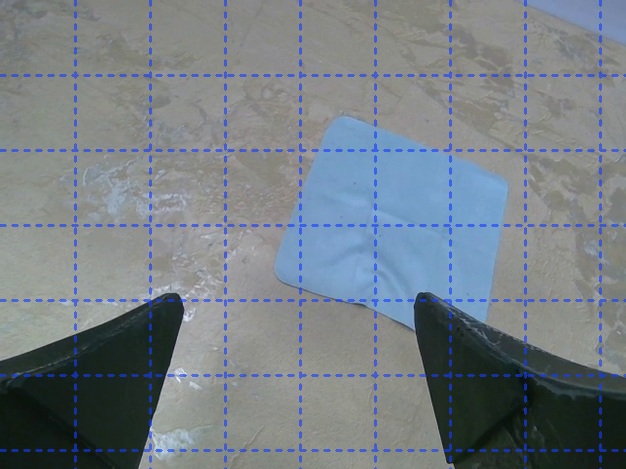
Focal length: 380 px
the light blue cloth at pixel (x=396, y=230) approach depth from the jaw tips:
9.2 centimeters
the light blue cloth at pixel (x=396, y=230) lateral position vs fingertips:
right by 6.1 centimeters
